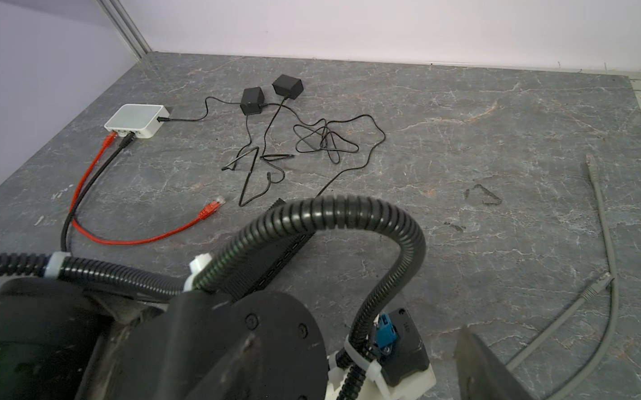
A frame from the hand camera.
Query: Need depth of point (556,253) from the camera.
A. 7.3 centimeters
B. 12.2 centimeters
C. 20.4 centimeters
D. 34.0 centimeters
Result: D.
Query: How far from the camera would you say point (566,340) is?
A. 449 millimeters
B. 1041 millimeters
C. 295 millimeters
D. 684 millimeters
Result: C.
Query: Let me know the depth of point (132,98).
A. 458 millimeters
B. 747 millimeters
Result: B.
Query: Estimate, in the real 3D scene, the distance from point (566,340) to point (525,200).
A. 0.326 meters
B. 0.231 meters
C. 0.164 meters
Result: C.
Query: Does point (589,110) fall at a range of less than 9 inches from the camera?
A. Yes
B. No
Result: B.
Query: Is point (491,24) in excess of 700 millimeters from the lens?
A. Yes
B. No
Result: B.
